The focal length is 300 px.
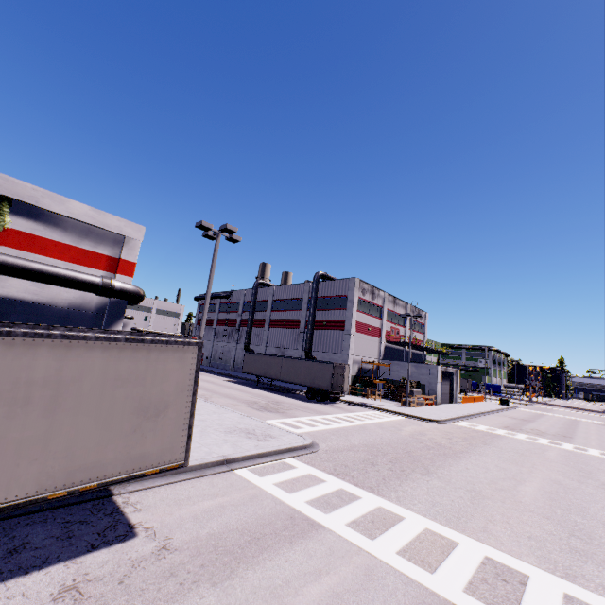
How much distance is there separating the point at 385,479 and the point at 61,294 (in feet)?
61.0

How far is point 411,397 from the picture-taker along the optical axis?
3212cm

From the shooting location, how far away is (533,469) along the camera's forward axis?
1514cm

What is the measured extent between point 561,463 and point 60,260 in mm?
30123

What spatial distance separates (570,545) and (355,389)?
29.5 meters

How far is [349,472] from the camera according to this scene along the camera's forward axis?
11625 millimetres

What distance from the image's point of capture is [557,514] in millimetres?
10031

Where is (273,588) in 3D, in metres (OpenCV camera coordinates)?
(-0.51, 5.10, 5.40)

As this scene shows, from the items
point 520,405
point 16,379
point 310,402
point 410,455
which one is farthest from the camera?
point 520,405

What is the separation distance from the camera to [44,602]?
15.0ft

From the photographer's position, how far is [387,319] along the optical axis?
4606 centimetres

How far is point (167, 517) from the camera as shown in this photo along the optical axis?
7176 mm

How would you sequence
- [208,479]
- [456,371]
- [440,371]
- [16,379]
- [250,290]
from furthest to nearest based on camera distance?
[250,290] > [456,371] > [440,371] > [208,479] > [16,379]

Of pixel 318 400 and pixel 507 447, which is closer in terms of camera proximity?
pixel 507 447

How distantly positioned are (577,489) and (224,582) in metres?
15.4

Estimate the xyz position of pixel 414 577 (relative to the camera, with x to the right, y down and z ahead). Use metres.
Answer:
(2.28, 5.58, 6.14)

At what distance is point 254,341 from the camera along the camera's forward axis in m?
51.2

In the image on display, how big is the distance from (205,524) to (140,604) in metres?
2.41

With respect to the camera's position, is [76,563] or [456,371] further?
[456,371]

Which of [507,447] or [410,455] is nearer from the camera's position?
[410,455]

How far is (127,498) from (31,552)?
2.33 meters

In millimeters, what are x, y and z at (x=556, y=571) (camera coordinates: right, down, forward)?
(5801, 6147, 6914)

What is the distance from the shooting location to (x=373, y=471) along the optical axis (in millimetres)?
12062
